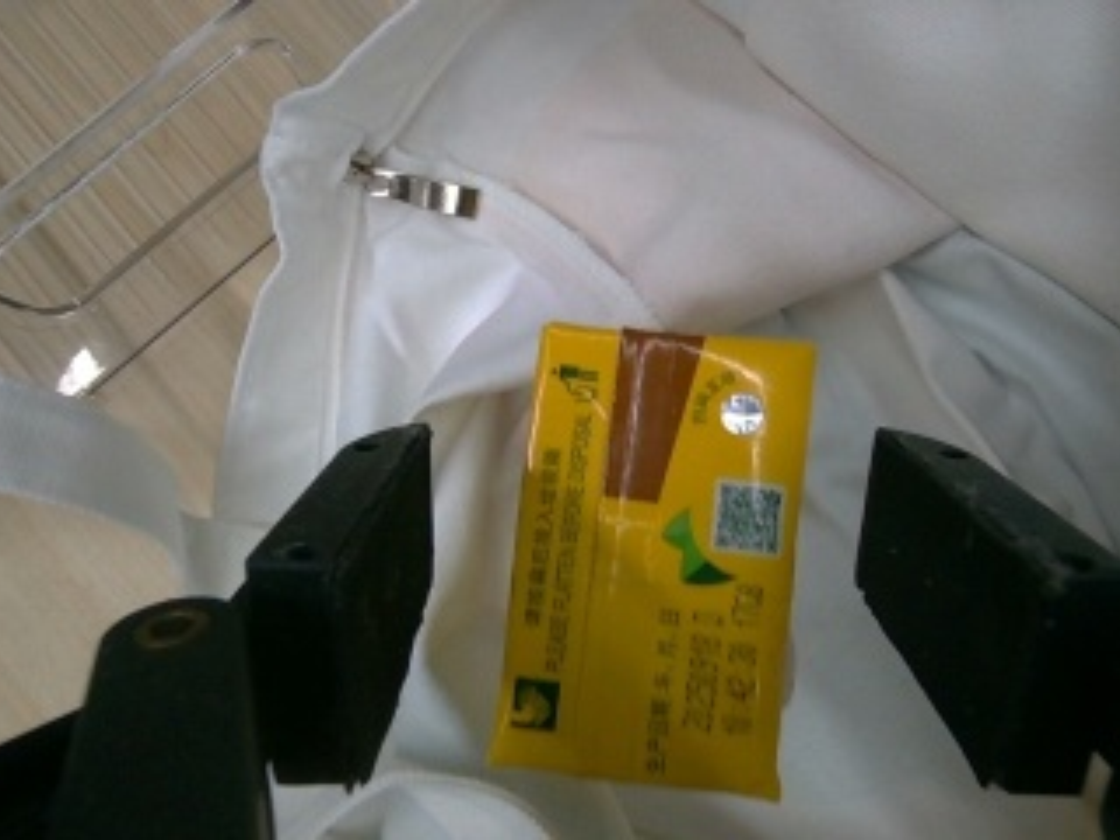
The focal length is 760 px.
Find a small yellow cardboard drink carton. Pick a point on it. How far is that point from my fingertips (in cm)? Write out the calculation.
Where the fingertips would meet: at (633, 464), depth ≈ 11.2 cm
Small yellow cardboard drink carton: at (652, 568), depth ≈ 10.4 cm
Ahead = object depth − fingertip depth = 10.4 − 11.2 = -0.8 cm
Right of the fingertips ≈ 0.2 cm
Down from the fingertips ≈ 1.4 cm
Distance = √(ahead² + right² + down²) = √((-0.8)² + 0.2² + 1.4²) = 1.6 cm
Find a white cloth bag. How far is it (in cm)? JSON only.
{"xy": [978, 190], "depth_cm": 17.0}
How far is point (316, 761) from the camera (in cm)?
7.3
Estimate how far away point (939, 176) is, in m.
0.172
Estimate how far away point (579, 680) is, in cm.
10.3
